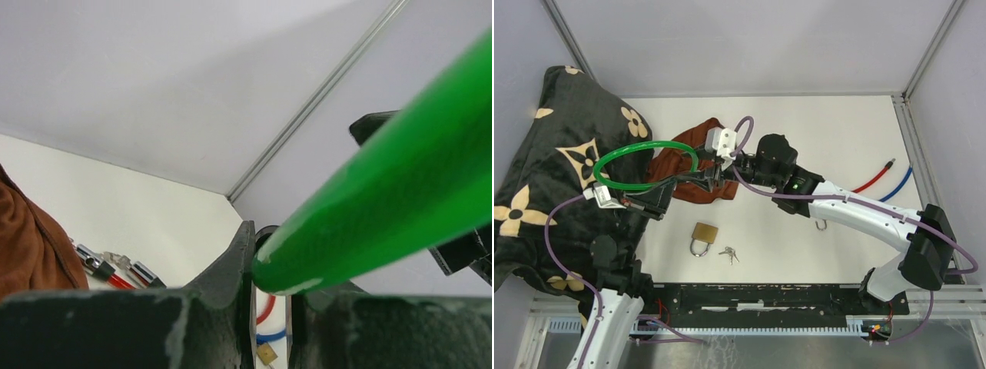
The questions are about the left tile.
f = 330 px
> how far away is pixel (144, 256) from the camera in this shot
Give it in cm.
Depth: 57.8 centimeters.
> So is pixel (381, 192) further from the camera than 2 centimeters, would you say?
yes
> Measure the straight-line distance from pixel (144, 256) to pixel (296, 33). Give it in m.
The distance is about 0.639 meters.
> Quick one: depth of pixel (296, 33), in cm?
About 83.2 centimeters.
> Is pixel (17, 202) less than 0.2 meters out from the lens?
no
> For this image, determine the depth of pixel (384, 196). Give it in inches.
2.3 inches or so.
